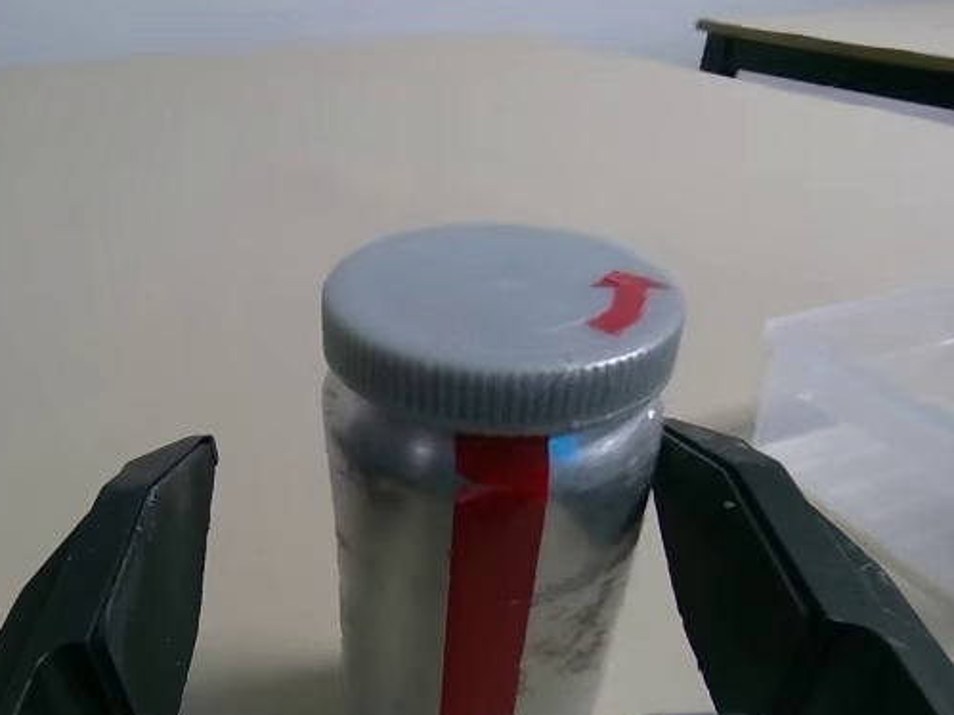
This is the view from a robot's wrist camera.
Q1. Wider than 0.08 m? I mean the grey cap. (yes/no)
A1. no

Q2. How far away from the viewer does the curved red arrow sit? Use a full sentence.
A2. The curved red arrow is at a depth of 0.099 m.

